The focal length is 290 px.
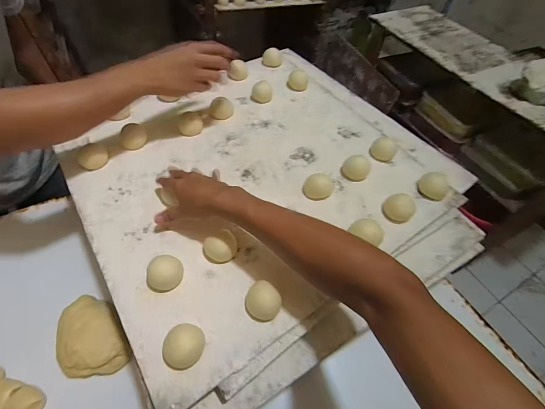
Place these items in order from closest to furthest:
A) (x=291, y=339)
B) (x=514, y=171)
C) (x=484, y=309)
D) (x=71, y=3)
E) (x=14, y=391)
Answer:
1. (x=291, y=339)
2. (x=14, y=391)
3. (x=514, y=171)
4. (x=71, y=3)
5. (x=484, y=309)

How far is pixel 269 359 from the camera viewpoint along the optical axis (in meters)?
0.365

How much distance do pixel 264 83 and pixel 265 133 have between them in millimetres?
122

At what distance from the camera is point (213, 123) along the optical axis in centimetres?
59.7

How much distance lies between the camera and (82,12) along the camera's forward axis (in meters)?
1.357

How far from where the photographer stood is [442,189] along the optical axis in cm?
50.3

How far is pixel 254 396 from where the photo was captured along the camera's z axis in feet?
1.195

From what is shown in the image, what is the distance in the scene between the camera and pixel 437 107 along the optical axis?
126.7 centimetres

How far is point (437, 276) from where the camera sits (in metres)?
0.500

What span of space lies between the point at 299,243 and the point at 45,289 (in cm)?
69.3

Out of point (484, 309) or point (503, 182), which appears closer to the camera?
point (503, 182)

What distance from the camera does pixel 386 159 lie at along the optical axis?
0.563 metres

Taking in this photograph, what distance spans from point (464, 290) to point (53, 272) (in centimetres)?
181.8

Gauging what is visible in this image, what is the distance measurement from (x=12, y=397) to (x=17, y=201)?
470 mm

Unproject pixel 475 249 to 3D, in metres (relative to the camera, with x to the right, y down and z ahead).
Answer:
(0.359, 0.080, 0.520)

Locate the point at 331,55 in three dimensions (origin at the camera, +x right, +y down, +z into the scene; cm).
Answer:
(33.4, -85.6, 165.3)

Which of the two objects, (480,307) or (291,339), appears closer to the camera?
(291,339)

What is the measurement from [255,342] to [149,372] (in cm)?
13.1

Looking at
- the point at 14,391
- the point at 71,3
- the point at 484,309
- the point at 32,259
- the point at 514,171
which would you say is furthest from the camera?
the point at 484,309

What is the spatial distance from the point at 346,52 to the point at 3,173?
61.69 inches

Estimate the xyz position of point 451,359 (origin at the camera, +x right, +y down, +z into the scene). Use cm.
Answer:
(12.9, 11.2, 21.2)

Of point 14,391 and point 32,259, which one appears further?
point 32,259

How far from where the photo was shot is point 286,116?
62.2cm
